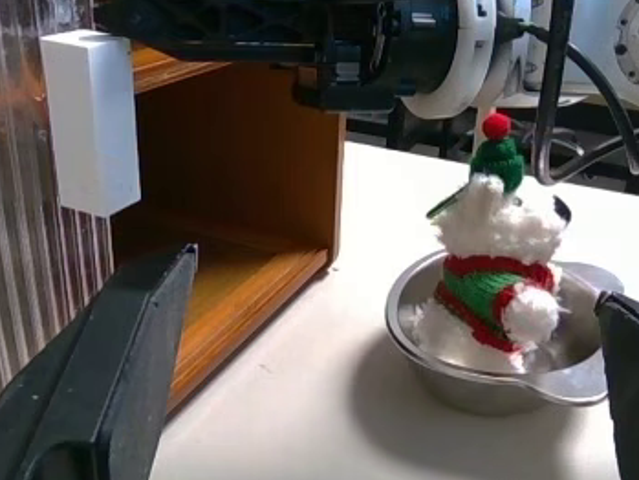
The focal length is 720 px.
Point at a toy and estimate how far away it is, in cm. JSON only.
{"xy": [493, 306], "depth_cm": 35.5}
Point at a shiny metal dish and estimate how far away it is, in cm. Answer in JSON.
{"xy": [559, 374], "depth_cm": 34.4}
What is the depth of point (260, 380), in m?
0.389
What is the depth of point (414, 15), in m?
0.246
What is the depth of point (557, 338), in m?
0.412
